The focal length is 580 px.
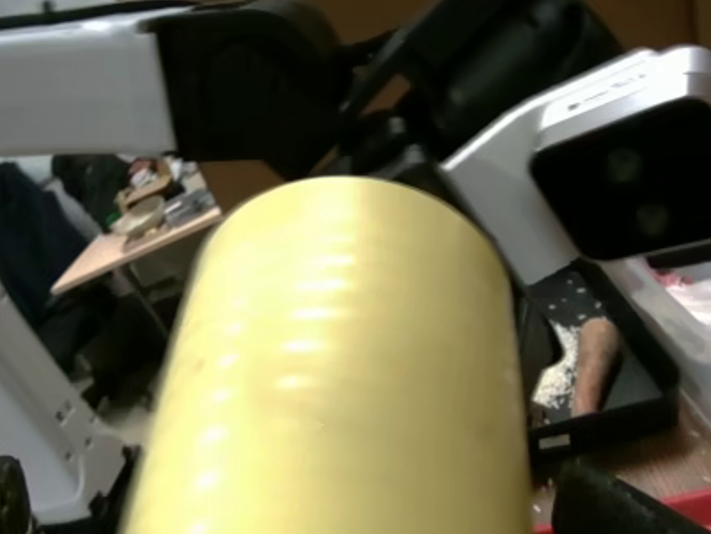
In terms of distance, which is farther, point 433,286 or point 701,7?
point 701,7

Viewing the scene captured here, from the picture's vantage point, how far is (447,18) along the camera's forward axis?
0.708 feet

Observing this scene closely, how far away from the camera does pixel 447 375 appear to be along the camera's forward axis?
0.089 meters

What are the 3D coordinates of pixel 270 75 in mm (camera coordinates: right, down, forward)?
(-33, -73, 217)

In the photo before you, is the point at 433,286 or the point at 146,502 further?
the point at 433,286

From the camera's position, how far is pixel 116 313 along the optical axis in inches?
95.94

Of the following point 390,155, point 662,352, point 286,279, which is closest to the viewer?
point 286,279

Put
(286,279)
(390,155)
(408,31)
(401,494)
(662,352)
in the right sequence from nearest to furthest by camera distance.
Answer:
(401,494)
(286,279)
(390,155)
(408,31)
(662,352)

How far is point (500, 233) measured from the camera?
176 millimetres

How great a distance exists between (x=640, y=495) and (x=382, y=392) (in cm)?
3.7

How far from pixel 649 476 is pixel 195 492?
1.433 feet

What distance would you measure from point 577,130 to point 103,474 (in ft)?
1.218

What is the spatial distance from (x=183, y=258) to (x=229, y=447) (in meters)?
2.490

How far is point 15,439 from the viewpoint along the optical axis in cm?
33.7

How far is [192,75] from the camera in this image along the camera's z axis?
22.2 centimetres

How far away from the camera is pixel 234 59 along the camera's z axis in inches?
8.54

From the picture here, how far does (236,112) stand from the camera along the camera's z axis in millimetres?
225

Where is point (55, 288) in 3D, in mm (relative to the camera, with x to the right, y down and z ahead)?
(-1149, 81, 2086)

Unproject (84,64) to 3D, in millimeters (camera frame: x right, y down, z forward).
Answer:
(-112, -84, 227)

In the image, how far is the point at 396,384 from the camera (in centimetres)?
8.3

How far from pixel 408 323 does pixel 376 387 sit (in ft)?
0.043

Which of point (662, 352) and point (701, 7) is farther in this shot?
point (701, 7)

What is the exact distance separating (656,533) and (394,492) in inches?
1.26
